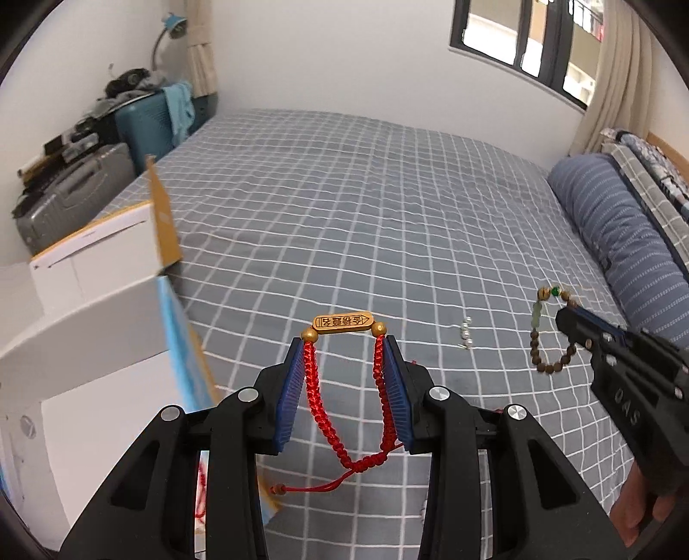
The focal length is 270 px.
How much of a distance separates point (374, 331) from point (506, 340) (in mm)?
322

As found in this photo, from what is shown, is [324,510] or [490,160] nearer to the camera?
[324,510]

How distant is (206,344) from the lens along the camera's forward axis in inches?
11.58

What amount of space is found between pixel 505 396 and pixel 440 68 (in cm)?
108.1

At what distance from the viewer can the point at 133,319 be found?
21.3 centimetres

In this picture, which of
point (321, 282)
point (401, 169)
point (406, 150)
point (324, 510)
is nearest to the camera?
point (324, 510)

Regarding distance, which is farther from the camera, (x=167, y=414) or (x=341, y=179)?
(x=341, y=179)

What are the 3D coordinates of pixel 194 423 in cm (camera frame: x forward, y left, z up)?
(6.5, 4.7, -4.4)

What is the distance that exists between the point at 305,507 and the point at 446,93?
121.9 cm

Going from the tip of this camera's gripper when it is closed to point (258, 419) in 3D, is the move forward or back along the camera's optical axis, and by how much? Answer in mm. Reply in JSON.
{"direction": "back", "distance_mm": 63}

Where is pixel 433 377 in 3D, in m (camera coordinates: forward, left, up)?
(0.293, -0.109, -0.114)

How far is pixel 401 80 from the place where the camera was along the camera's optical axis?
0.788 meters

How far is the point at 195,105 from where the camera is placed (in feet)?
2.613

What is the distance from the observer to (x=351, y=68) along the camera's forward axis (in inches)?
30.70

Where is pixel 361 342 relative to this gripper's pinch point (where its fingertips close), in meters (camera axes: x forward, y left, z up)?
(0.192, -0.022, -0.039)

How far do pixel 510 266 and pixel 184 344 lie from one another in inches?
22.46

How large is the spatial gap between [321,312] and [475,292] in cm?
26.1

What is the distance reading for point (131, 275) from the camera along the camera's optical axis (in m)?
0.202

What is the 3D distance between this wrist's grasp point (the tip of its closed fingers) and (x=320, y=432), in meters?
0.164

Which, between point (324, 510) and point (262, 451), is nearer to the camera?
point (262, 451)

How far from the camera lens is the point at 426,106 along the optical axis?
0.848m

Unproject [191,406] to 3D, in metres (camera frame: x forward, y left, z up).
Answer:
(0.141, 0.101, -0.082)

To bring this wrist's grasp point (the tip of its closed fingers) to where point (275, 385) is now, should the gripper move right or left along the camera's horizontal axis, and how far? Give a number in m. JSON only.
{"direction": "left", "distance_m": 0.022}

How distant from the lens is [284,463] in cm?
21.4

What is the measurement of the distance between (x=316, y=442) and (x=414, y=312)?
8.67 inches

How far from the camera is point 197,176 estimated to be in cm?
61.5

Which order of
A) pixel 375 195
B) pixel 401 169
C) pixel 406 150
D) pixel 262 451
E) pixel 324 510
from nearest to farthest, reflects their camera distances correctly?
pixel 262 451 < pixel 324 510 < pixel 375 195 < pixel 401 169 < pixel 406 150
